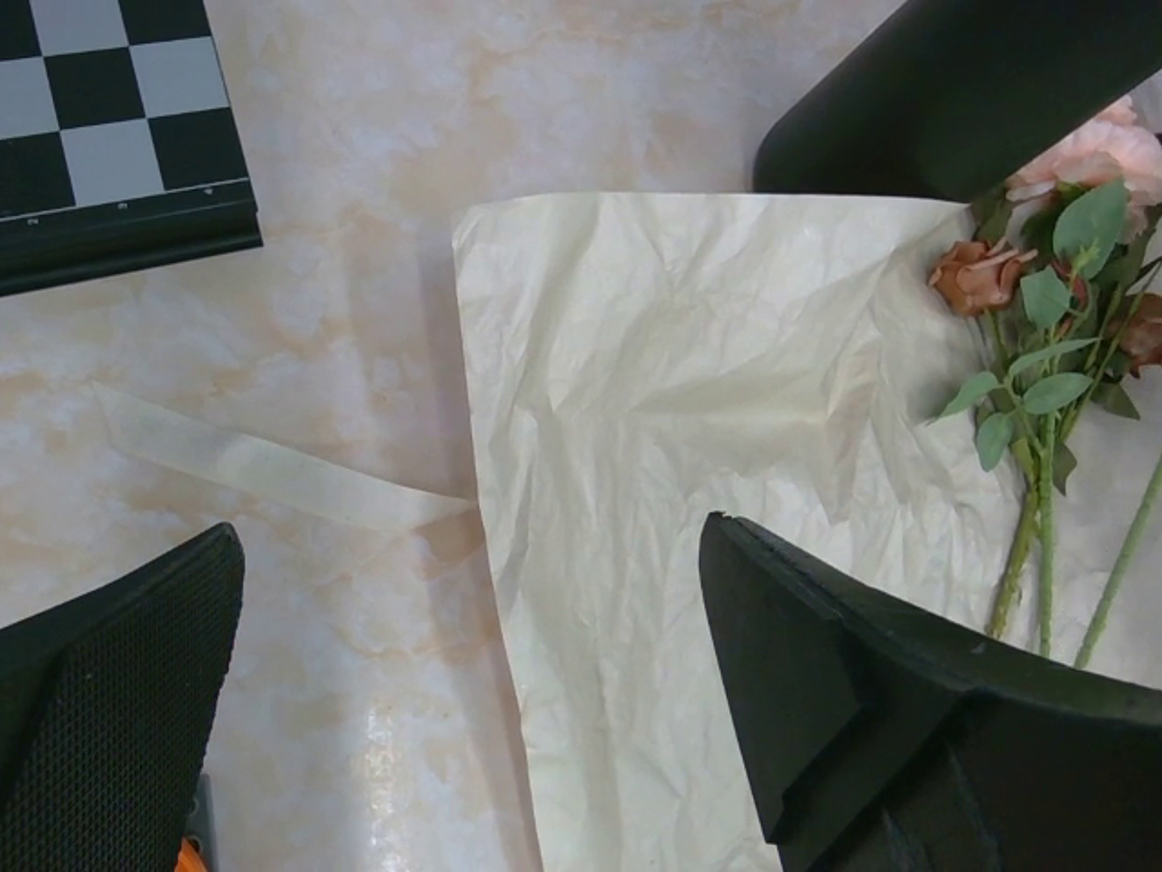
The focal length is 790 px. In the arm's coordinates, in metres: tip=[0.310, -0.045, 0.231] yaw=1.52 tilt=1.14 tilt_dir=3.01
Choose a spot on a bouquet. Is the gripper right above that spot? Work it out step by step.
Bouquet: at (1048, 280)
Going straight down, the gripper lands at: (396, 601)
Gap right in the image ≈ 0.335 m
Gap up in the image ≈ 0.166 m
Image right, in the arm's axes = (cos(yaw), sin(yaw)) = (cos(1.52), sin(1.52)) = (0.051, 0.999)
Image up, in the arm's axes = (-sin(yaw), cos(yaw)) = (-0.999, 0.051)
Move = gap right · image right + gap up · image up = 0.335 · (0.051, 0.999) + 0.166 · (-0.999, 0.051) = (-0.149, 0.343) m
Goal = tip + move = (0.310, -0.045) + (-0.149, 0.343) = (0.161, 0.298) m
Length of the move = √((-0.149)² + 0.343²) = 0.374 m
Lined up (within 0.02 m)? 0.374 ≥ 0.02, so no
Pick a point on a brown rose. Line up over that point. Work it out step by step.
Brown rose: at (974, 280)
Going straight down, the gripper lands at: (396, 601)
Gap right in the image ≈ 0.297 m
Gap up in the image ≈ 0.167 m
Image right, in the arm's axes = (cos(yaw), sin(yaw)) = (cos(1.52), sin(1.52)) = (0.051, 0.999)
Image up, in the arm's axes = (-sin(yaw), cos(yaw)) = (-0.999, 0.051)
Move = gap right · image right + gap up · image up = 0.297 · (0.051, 0.999) + 0.167 · (-0.999, 0.051) = (-0.152, 0.305) m
Goal = tip + move = (0.310, -0.045) + (-0.152, 0.305) = (0.158, 0.260) m
Length of the move = √((-0.152)² + 0.305²) = 0.341 m
Lined up before moving (within 0.02 m)? 0.341 ≥ 0.02, so no
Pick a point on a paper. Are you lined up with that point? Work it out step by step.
Paper: at (716, 346)
Going straight down, the gripper lands at: (396, 601)
Gap right in the image ≈ 0.136 m
Gap up in the image ≈ 0.111 m
Image right, in the arm's axes = (cos(yaw), sin(yaw)) = (cos(1.52), sin(1.52)) = (0.051, 0.999)
Image up, in the arm's axes = (-sin(yaw), cos(yaw)) = (-0.999, 0.051)
Move = gap right · image right + gap up · image up = 0.136 · (0.051, 0.999) + 0.111 · (-0.999, 0.051) = (-0.104, 0.142) m
Goal = tip + move = (0.310, -0.045) + (-0.104, 0.142) = (0.206, 0.097) m
Length of the move = √((-0.104)² + 0.142²) = 0.176 m
Lined up (within 0.02 m)? 0.176 ≥ 0.02, so no
